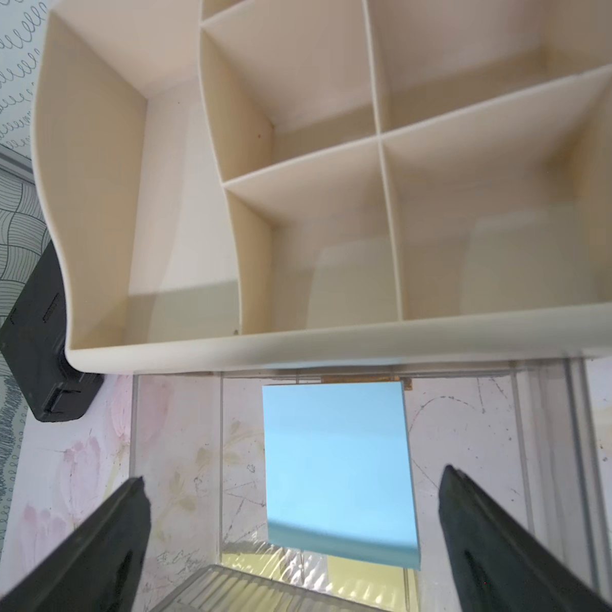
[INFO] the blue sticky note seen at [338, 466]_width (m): 0.07
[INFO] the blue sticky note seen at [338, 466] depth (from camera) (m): 0.17
